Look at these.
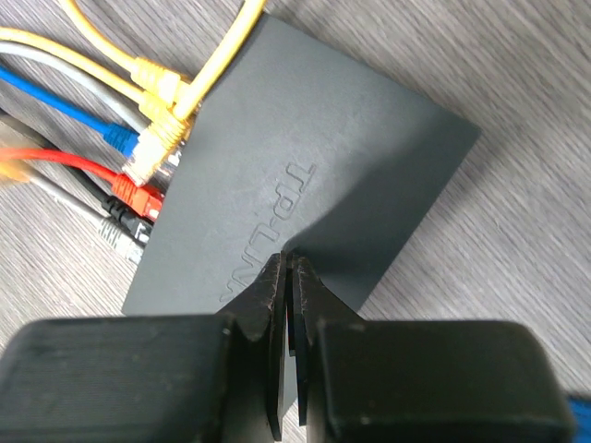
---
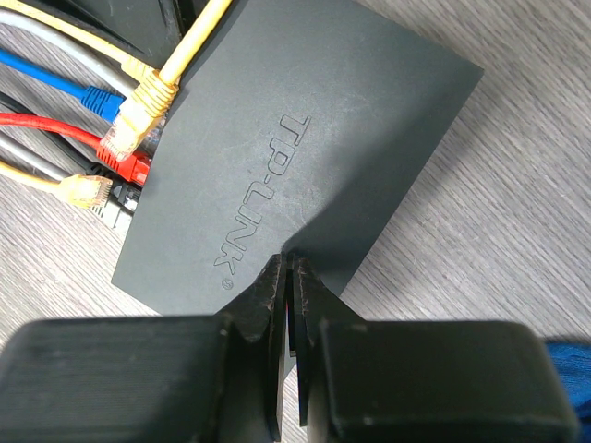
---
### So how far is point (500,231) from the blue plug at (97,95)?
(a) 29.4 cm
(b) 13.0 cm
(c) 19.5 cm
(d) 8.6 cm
(c)

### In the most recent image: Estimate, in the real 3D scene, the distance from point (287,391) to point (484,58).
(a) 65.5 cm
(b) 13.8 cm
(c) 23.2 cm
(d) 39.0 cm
(b)

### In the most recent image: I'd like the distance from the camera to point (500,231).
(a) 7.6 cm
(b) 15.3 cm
(b)

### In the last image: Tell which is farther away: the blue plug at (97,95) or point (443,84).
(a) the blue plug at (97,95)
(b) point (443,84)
(a)

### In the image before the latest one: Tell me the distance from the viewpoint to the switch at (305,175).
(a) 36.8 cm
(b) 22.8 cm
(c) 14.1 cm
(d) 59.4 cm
(c)

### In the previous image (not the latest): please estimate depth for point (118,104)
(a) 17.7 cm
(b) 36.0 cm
(a)

